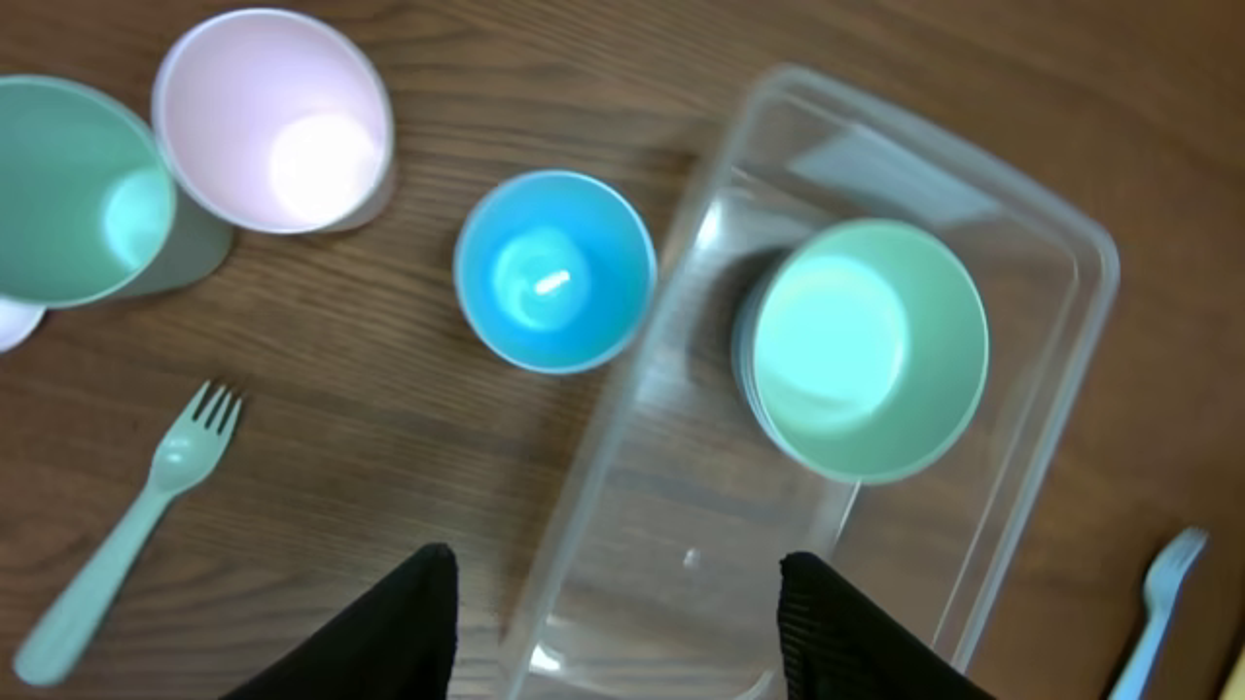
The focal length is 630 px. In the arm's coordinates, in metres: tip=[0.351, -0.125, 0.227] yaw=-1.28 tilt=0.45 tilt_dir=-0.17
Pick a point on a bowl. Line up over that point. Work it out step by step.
Bowl: at (555, 259)
Spot straight below the gripper: (524, 393)
Gap right in the image: about 0.014 m
Gap up in the image: about 0.067 m
Image right, in the arm's axes = (cos(yaw), sin(yaw)) = (cos(-1.28), sin(-1.28)) = (0.287, -0.958)
Image up, in the arm's axes = (-sin(yaw), cos(yaw)) = (0.958, 0.287)
Move = gap right * image right + gap up * image up = 0.014 * (0.287, -0.958) + 0.067 * (0.958, 0.287) = (0.068, 0.006) m
New position = tip + move = (0.351, -0.125) + (0.068, 0.006) = (0.419, -0.119) m
Length of the move = sqrt(0.068^2 + 0.006^2) = 0.068 m
Lined up before the move (within 0.02 m)? 0.068 >= 0.02, so no
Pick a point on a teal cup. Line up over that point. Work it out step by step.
Teal cup: at (109, 236)
Spot straight below the gripper: (524, 393)
Gap right in the image: about -0.185 m
Gap up in the image: about 0.074 m
Image right, in the arm's axes = (cos(yaw), sin(yaw)) = (cos(-1.28), sin(-1.28)) = (0.287, -0.958)
Image up, in the arm's axes = (-sin(yaw), cos(yaw)) = (0.958, 0.287)
Move = gap right * image right + gap up * image up = -0.185 * (0.287, -0.958) + 0.074 * (0.958, 0.287) = (0.018, 0.198) m
New position = tip + move = (0.351, -0.125) + (0.018, 0.198) = (0.369, 0.073) m
Length of the move = sqrt(0.018^2 + 0.198^2) = 0.199 m
Lined up before the move (within 0.02 m)? 0.199 >= 0.02, so no
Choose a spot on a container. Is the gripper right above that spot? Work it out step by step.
Container: at (642, 623)
Spot straight below the gripper: (524, 393)
Gap right in the image: about 0.065 m
Gap up in the image: about -0.129 m
Image right, in the arm's axes = (cos(yaw), sin(yaw)) = (cos(-1.28), sin(-1.28)) = (0.287, -0.958)
Image up, in the arm's axes = (-sin(yaw), cos(yaw)) = (0.958, 0.287)
Move = gap right * image right + gap up * image up = 0.065 * (0.287, -0.958) + (-0.129) * (0.958, 0.287) = (-0.105, -0.099) m
New position = tip + move = (0.351, -0.125) + (-0.105, -0.099) = (0.246, -0.224) m
Length of the move = sqrt((-0.105)^2 + (-0.099)^2) = 0.144 m
Lined up (within 0.02 m)? 0.144 >= 0.02, so no
